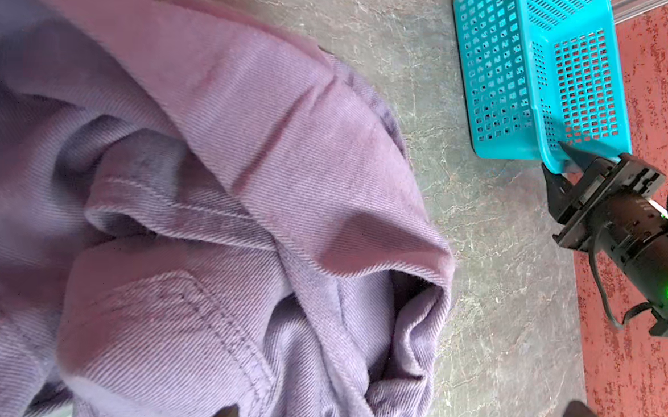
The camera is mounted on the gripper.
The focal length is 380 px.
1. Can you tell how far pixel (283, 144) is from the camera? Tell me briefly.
17.3 centimeters from the camera.
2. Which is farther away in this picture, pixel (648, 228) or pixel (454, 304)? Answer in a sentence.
I'd go with pixel (454, 304).
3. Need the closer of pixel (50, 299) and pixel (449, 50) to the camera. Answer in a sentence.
That would be pixel (50, 299).
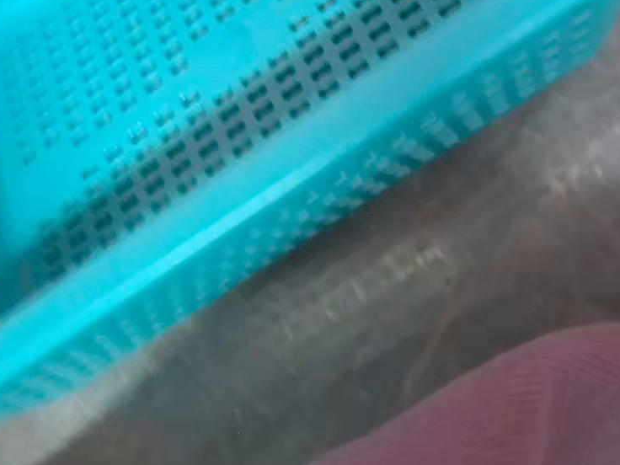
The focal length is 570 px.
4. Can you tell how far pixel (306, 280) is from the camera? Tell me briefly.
24.4 centimeters from the camera.
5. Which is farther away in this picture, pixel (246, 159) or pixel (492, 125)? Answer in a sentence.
I'd go with pixel (492, 125).
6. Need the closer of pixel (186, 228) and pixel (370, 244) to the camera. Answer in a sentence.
That would be pixel (186, 228).
